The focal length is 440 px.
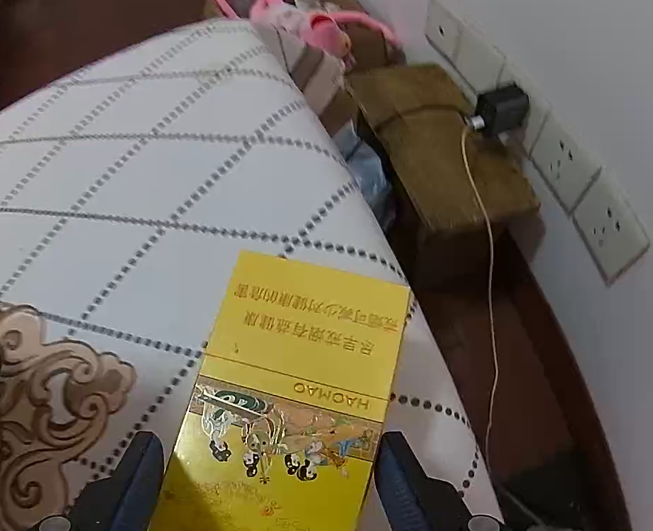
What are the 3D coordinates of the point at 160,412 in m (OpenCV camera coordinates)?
(-0.064, 0.057, 0.156)

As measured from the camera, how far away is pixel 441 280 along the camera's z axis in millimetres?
606

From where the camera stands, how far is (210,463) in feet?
0.326

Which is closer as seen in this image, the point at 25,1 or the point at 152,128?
the point at 152,128

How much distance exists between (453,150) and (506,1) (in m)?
0.205

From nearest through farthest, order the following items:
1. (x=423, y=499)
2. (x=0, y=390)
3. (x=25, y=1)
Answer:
1. (x=423, y=499)
2. (x=0, y=390)
3. (x=25, y=1)

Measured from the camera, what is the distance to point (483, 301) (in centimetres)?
63.5

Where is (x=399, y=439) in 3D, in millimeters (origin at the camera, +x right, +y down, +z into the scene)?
(20, 44, 105)

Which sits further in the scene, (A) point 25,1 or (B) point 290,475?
(A) point 25,1

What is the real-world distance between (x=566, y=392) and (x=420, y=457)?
0.510 meters

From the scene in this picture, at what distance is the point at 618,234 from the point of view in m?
0.392

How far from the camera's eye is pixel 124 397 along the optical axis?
0.521 feet

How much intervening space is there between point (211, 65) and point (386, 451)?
0.821ft

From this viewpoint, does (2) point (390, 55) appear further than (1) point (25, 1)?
No

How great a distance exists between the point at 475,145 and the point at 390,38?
30.3 centimetres

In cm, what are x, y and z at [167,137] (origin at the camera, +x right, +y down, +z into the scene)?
(-8.6, -7.4, 22.6)

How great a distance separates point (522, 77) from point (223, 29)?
1.149 ft

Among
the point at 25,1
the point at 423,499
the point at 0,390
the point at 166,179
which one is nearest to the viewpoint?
the point at 423,499

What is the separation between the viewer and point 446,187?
0.482 m

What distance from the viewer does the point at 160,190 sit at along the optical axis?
0.681ft

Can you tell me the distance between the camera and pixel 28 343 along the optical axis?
0.560ft

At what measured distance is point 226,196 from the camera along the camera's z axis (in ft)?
0.667

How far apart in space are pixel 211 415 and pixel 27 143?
0.819 feet
